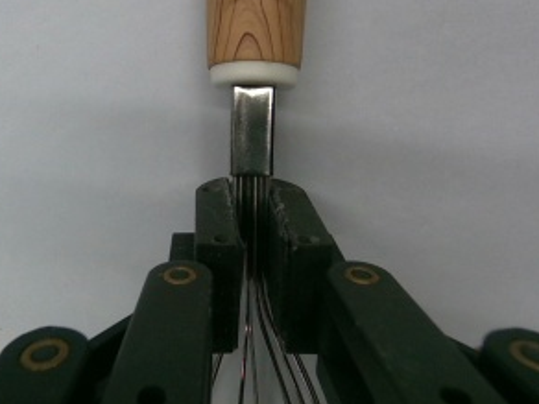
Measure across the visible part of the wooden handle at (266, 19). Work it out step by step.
True size ≈ 1.9 cm
Edge pixels: (207, 19), (303, 19)
Size in pixels = 303 − 207 = 96 px
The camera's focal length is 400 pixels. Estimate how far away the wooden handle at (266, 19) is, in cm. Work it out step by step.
Distance from the camera = focal length × true size / size in pixels = 400 × 1.9 / 96 = 7.9 cm
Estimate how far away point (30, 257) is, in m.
0.12
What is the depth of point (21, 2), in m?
0.11
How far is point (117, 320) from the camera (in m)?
0.12
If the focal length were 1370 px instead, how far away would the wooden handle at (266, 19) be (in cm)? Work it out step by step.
Distance from the camera = focal length × true size / size in pixels = 1370 × 1.9 / 96 = 27.1 cm
